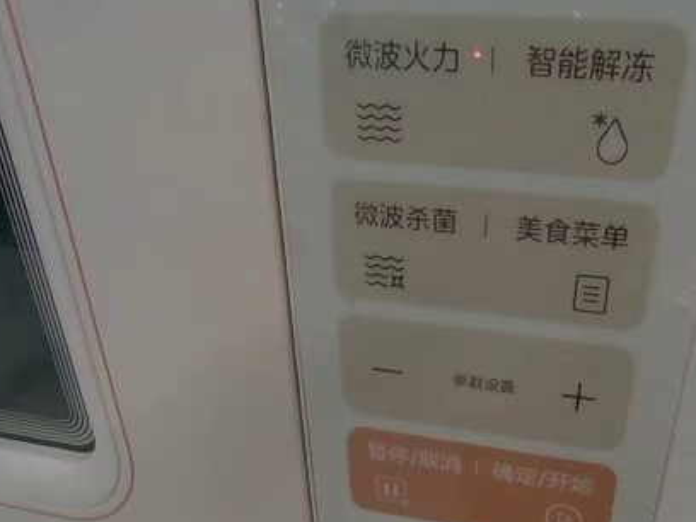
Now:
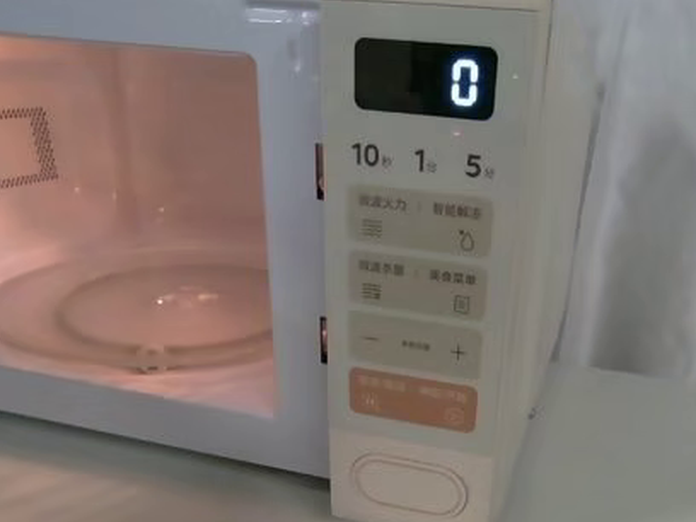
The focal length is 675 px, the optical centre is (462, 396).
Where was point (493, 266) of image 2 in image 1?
[673, 204]
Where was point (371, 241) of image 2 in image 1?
[379, 156]
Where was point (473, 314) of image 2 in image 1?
[616, 315]
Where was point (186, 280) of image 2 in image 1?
hidden
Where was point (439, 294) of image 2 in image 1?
[539, 271]
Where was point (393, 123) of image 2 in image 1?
out of view
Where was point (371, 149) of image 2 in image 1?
out of view
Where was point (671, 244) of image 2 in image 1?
out of view
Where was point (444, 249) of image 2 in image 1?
[554, 166]
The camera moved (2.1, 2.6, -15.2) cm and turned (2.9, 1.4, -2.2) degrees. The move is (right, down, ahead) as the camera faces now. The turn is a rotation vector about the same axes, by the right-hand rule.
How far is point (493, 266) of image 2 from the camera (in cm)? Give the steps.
Match in image 1: (673, 204)
Lens distortion: small
Without the rotation = (673, 204) rotated by (-2.9, -1.4, 2.2) degrees = (659, 249)
Disparity in x = 659 - 493 = 166 px
Pixels from centre = 659 - 462 = 197 px
Depth = (focal length * move right - pixels from centre * move ahead) / disparity = (675 * 2.1 - 197 * (-15.2)) / 166 = (1417.5 - (-2994.4)) / 166 = 4411.9 / 166 = 26.6 cm
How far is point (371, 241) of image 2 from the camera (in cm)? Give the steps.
Match in image 1: (379, 156)
Lens distortion: small
Without the rotation = (379, 156) rotated by (-2.9, -1.4, 2.2) degrees = (372, 190)
Disparity in y = 190 - 241 = -51 px
Pixels from centre = 190 - 396 = -206 px
Depth = (focal length * move down - pixels from centre * move ahead) / disparity = (675 * 2.6 - (-206) * (-15.2)) / (-51) = (1755 - 3131.2) / (-51) = -1376.2 / (-51) = 27.0 cm
